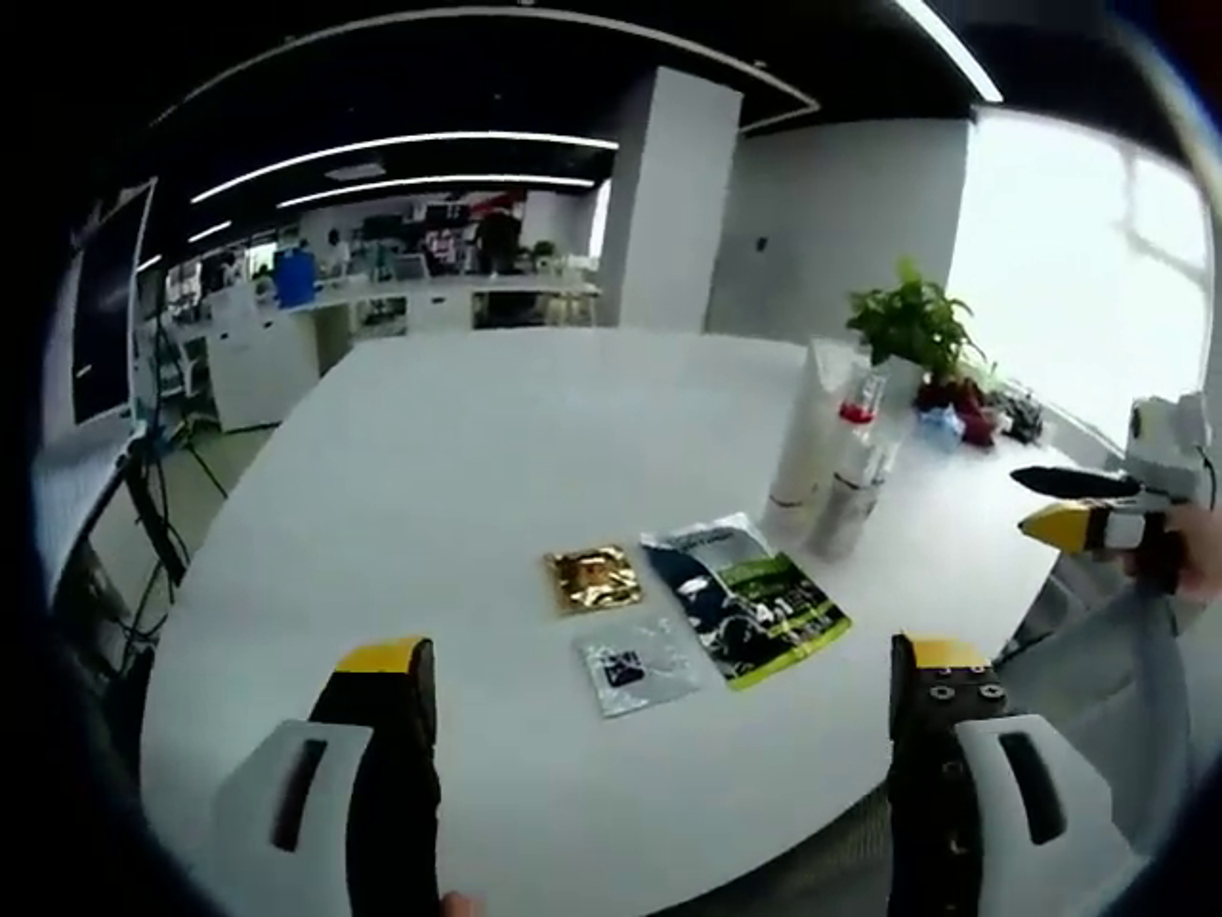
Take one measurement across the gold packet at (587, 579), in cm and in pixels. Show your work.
Real size ≈ 6.3 cm
Edge pixels: (556, 584), (636, 573)
Size in the image = √((636 - 556)² + (584 - 573)²) = 81 px
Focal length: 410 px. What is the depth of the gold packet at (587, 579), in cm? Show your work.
Depth = focal length × real size / size in the image = 410 × 6.3 / 81 = 31.9 cm
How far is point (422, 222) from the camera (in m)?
3.440
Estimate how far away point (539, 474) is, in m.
0.419
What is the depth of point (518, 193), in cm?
429.8
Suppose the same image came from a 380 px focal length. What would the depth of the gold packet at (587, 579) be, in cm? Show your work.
Depth = focal length × real size / size in the image = 380 × 6.3 / 81 = 29.6 cm
